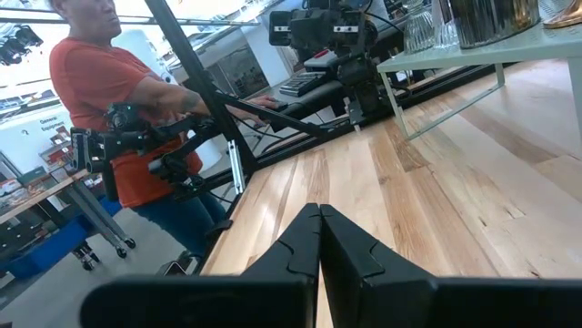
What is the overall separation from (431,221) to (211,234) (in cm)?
41.8

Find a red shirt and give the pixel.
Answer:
(108, 100)

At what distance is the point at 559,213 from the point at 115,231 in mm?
3693

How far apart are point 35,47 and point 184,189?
433.3cm

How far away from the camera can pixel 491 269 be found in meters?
0.26

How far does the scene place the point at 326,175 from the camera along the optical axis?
599 mm

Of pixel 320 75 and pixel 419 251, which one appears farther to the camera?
pixel 320 75

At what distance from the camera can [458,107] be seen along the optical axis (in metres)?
0.58

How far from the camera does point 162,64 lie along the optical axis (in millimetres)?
4324

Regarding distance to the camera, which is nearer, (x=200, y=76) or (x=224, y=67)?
(x=200, y=76)

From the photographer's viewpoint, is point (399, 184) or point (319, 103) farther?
point (319, 103)

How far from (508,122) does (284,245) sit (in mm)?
518

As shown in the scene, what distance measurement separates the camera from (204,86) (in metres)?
0.75

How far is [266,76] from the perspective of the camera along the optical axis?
486.4 centimetres

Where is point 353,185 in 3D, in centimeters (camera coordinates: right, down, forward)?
(10.6, 3.3, 51.0)

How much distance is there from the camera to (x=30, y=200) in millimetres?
2513

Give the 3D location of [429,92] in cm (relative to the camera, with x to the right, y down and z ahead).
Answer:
(33.0, -17.6, 70.3)

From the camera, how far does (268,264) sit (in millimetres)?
63
